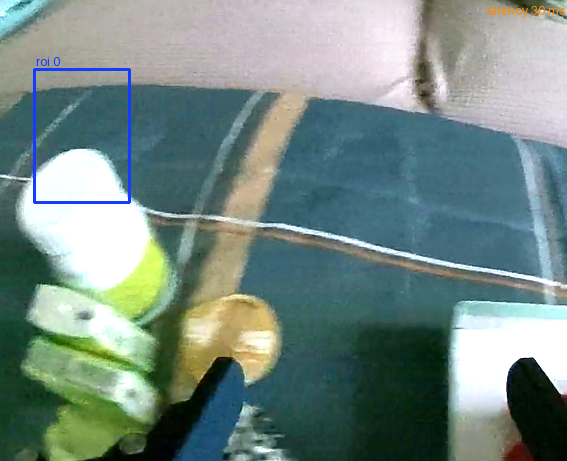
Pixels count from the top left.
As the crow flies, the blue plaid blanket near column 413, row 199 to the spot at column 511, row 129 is 16.6 centimeters.
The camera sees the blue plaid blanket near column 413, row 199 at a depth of 25.6 centimeters.
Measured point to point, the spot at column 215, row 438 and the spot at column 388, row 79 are 39.1 centimeters apart.
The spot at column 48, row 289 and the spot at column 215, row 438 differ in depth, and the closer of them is the spot at column 215, row 438.
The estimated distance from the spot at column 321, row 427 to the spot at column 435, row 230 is 13.8 centimeters.
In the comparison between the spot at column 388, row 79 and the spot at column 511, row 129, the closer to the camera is the spot at column 511, row 129.
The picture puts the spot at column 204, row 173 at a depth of 28.4 centimeters.
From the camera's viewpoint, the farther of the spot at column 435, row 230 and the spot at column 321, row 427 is the spot at column 435, row 230.
